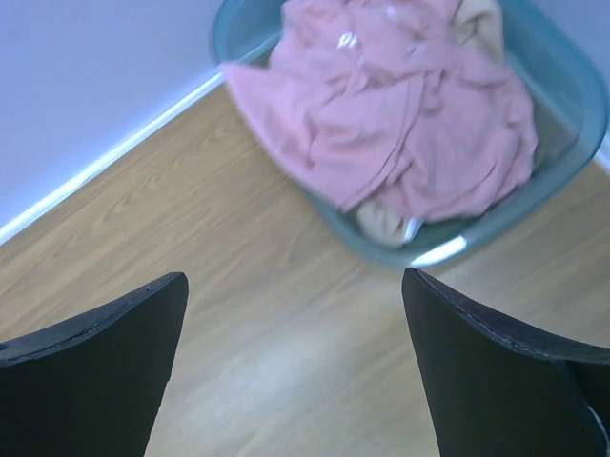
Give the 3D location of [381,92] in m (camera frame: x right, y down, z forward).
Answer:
(0.070, -0.130, 0.352)

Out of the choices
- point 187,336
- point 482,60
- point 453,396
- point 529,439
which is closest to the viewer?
point 529,439

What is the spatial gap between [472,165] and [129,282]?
405 millimetres

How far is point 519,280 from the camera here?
35.3cm

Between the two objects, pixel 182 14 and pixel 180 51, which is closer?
pixel 182 14

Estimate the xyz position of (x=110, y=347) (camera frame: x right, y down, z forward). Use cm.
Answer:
(-4.8, 2.8, 9.1)

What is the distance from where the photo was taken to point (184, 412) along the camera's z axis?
0.407 meters

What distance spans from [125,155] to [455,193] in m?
0.409

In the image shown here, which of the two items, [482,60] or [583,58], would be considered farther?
[482,60]

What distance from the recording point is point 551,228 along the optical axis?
35.5 cm

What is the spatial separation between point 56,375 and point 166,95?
46.4cm

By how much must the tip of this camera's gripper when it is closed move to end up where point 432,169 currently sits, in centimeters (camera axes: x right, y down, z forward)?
(12.2, -7.6, 20.0)

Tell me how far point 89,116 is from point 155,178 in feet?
0.329

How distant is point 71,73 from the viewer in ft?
1.239

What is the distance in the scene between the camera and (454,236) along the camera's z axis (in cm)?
33.6

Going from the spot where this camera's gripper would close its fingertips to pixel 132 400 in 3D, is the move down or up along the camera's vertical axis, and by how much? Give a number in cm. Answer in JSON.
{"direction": "down", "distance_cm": 2.8}

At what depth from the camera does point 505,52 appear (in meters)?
0.363

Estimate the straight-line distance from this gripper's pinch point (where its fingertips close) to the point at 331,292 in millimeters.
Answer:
251

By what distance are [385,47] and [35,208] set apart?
49.2cm

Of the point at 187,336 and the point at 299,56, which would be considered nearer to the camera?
the point at 299,56

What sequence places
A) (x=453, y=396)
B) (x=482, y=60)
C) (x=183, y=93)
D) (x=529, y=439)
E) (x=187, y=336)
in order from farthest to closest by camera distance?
1. (x=183, y=93)
2. (x=187, y=336)
3. (x=482, y=60)
4. (x=453, y=396)
5. (x=529, y=439)

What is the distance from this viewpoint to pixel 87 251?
0.479m

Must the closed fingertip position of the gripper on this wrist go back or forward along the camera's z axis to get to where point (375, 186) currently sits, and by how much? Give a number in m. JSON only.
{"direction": "forward", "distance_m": 0.188}

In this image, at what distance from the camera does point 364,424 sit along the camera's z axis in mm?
361

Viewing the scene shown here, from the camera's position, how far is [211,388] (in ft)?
1.327

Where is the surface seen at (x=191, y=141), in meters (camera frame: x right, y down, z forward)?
(-0.146, -0.113, 0.473)

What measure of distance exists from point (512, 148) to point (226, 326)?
0.342 meters
